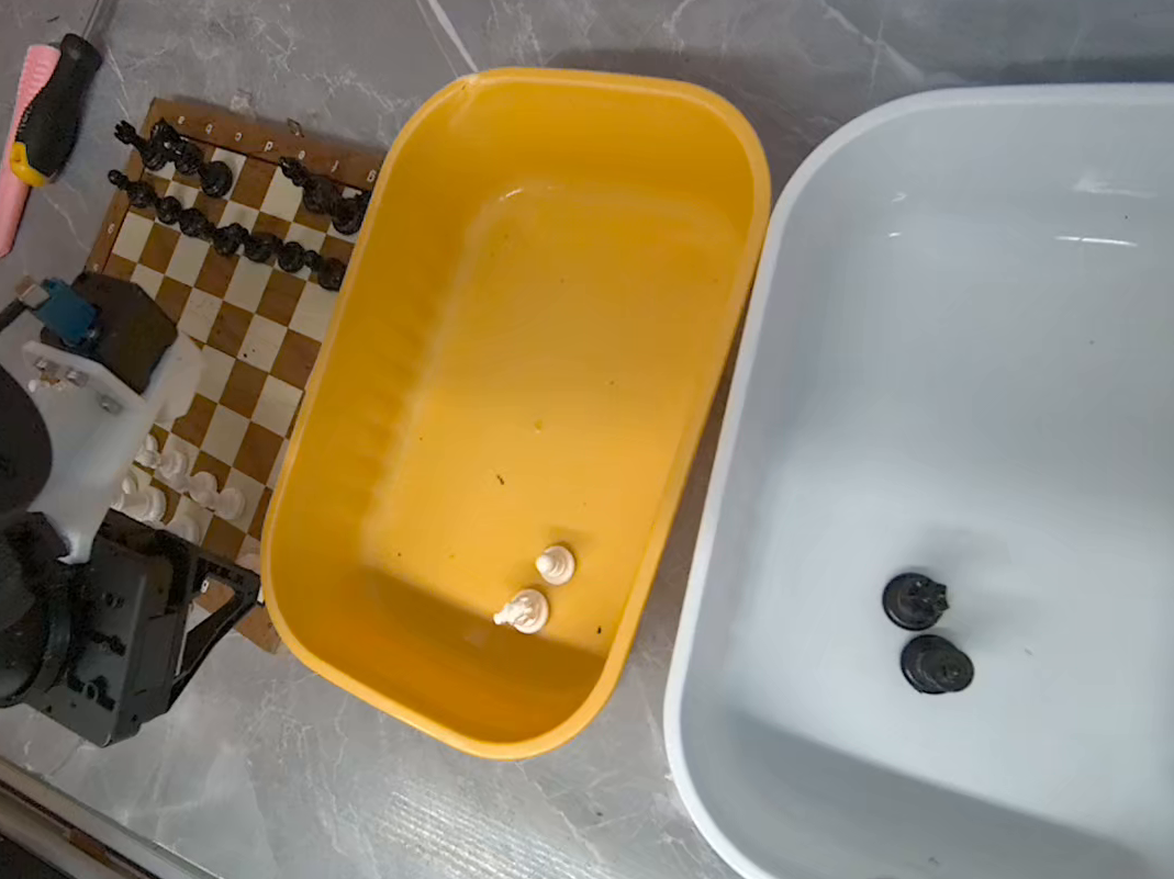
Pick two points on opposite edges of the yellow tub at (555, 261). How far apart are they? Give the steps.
Physical span ≈ 24.4 cm
Edge pixels: (402, 718), (616, 75)
Span in pixels = √((616 - 402)² + (718 - 75)²) = 678 px
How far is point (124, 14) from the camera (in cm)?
51.3
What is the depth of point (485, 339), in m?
0.360
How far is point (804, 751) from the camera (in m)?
0.282
